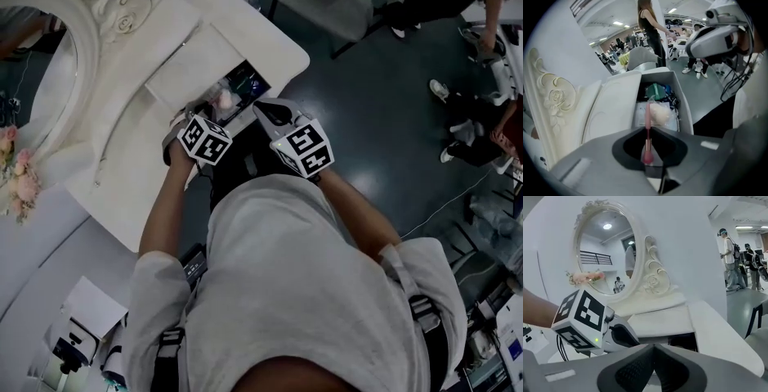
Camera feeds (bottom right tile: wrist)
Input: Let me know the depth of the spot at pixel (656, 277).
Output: 46.7 cm
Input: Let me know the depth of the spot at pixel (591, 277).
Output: 53.3 cm
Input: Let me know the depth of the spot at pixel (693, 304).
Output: 46.8 cm
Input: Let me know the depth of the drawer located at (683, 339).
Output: 22.5 cm
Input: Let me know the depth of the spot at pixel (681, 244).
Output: 43.5 cm
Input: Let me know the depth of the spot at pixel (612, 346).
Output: 17.0 cm
